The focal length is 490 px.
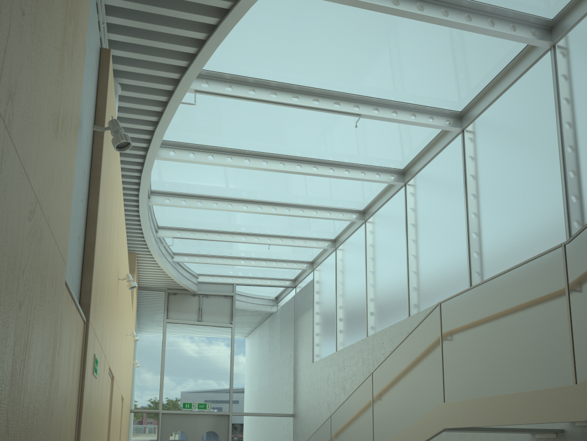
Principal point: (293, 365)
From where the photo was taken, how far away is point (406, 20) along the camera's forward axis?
5503mm

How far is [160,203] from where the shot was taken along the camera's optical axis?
928cm

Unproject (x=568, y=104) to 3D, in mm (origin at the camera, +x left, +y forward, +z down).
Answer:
(-3080, 5447, -2922)

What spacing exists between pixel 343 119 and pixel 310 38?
1698 millimetres

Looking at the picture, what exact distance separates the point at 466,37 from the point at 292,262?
8172 millimetres

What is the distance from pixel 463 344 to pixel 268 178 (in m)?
5.89

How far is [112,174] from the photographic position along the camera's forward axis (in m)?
4.30

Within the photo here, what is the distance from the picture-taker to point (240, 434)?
1421cm

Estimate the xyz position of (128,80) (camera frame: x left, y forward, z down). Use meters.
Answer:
(1.88, 5.53, -3.25)

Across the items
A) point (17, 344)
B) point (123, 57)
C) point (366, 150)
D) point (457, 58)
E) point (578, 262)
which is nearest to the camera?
point (17, 344)

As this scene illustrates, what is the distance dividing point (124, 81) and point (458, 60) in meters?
4.12

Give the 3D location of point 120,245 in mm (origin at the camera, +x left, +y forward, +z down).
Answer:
(2038, 5722, -1420)

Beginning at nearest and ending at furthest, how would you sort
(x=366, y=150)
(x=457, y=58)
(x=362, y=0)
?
(x=362, y=0) < (x=457, y=58) < (x=366, y=150)

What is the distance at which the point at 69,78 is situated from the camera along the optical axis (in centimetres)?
210

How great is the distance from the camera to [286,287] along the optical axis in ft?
50.3

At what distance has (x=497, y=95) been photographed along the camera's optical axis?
657cm

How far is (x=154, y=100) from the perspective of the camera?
6019mm

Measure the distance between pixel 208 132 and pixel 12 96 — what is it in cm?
678

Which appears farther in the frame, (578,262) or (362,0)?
(362,0)

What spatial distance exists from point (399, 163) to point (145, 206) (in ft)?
15.0

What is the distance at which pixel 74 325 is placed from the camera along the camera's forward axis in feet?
9.27

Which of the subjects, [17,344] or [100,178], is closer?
[17,344]

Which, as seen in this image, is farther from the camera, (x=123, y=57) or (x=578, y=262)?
(x=123, y=57)
